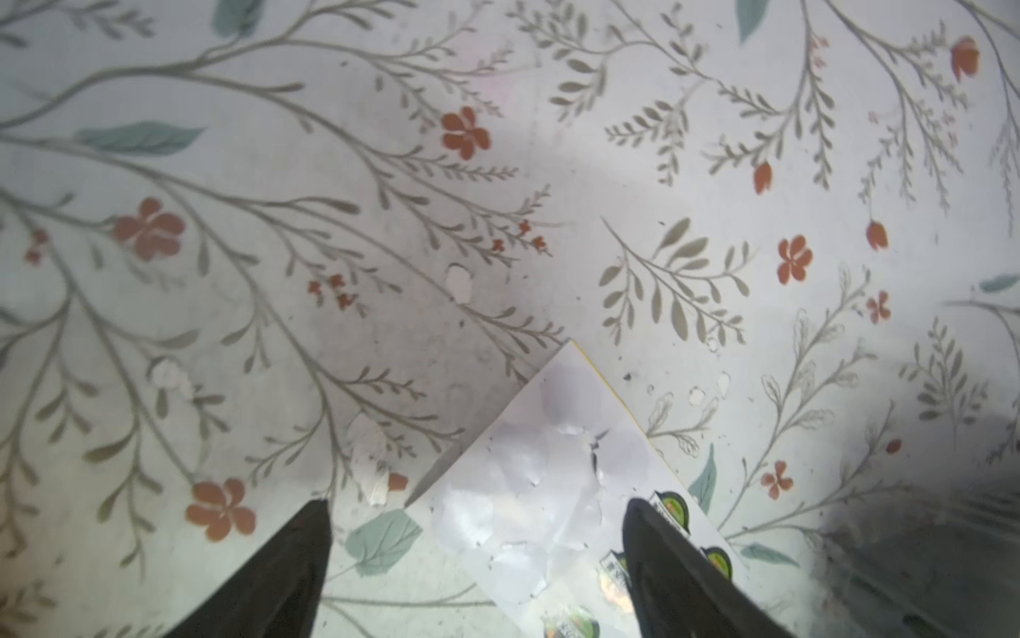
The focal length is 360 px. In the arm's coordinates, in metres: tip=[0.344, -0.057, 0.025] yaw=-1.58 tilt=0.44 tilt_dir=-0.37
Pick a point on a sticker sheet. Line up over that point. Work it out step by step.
Sticker sheet: pixel (526, 508)
Where the gripper would land: (475, 477)
Error right in the picture ~ 0.017 m
Error up in the picture ~ -0.012 m
Picture right, in the arm's axes = (cos(yaw), sin(yaw)) = (cos(-1.58), sin(-1.58)) = (-0.009, -1.000)
Picture up, in the arm's axes = (-sin(yaw), cos(yaw)) = (1.000, -0.009)
Move = error right * picture right + error up * picture up = 0.017 * (-0.009, -1.000) + (-0.012) * (1.000, -0.009) = (-0.012, -0.017) m
Target = tip + move = (0.344, -0.057) + (-0.012, -0.017) = (0.332, -0.074) m
Distance to move = sqrt((-0.012)**2 + (-0.017)**2) = 0.021 m
Lined up before the move (within 0.02 m)? 0.021 >= 0.02, so no
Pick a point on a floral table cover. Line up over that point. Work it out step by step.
Floral table cover: pixel (327, 204)
Where the gripper would land: (475, 477)
Error right in the picture ~ -0.043 m
Error up in the picture ~ 0.080 m
Picture right, in the arm's axes = (cos(yaw), sin(yaw)) = (cos(-1.58), sin(-1.58)) = (-0.009, -1.000)
Picture up, in the arm's axes = (-sin(yaw), cos(yaw)) = (1.000, -0.009)
Move = error right * picture right + error up * picture up = -0.043 * (-0.009, -1.000) + 0.080 * (1.000, -0.009) = (0.080, 0.042) m
Target = tip + move = (0.344, -0.057) + (0.080, 0.042) = (0.424, -0.015) m
Distance to move = sqrt(0.080**2 + 0.042**2) = 0.090 m
Lined up before the move (within 0.02 m)? 0.090 >= 0.02, so no
